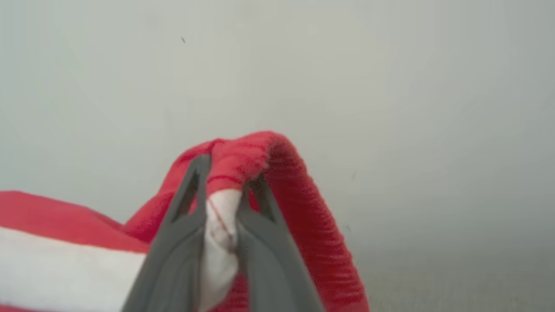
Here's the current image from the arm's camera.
What is the distance between the camera and pixel 102,199?
A) 0.768 m B) 0.542 m
A) 0.768 m

What is the distance between the camera and pixel 250,5?
A) 0.053 m B) 0.486 m C) 0.232 m D) 0.111 m
B) 0.486 m

What is the distance between the camera and pixel 48,167?
A) 1.580 m B) 0.789 m C) 0.394 m D) 0.196 m
B) 0.789 m

What is the distance between the camera and pixel 397,29?
A) 0.225 m B) 0.445 m
B) 0.445 m

What is the distance between the camera and pixel 47,174?
A) 0.174 m B) 1.722 m C) 0.801 m D) 0.373 m
C) 0.801 m

